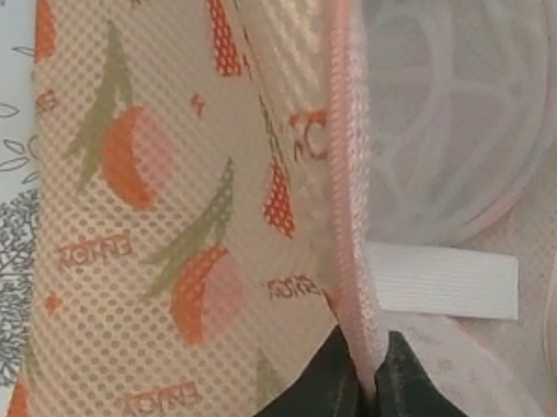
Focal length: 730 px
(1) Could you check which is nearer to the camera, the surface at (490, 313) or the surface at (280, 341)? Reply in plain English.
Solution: The surface at (280, 341) sits closer.
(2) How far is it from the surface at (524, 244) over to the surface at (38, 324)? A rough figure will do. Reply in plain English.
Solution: Estimated: 0.16 metres.
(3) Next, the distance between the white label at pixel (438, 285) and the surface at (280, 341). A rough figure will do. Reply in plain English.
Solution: Approximately 0.07 metres.
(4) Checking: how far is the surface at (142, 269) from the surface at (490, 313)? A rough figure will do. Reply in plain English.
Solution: About 0.12 metres apart.
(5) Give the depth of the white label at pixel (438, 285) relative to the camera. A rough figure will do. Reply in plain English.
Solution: It's about 0.25 metres away.
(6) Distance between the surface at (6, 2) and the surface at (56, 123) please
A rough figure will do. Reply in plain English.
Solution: About 0.05 metres apart.
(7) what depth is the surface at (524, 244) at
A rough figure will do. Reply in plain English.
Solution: Somewhere near 0.25 metres.
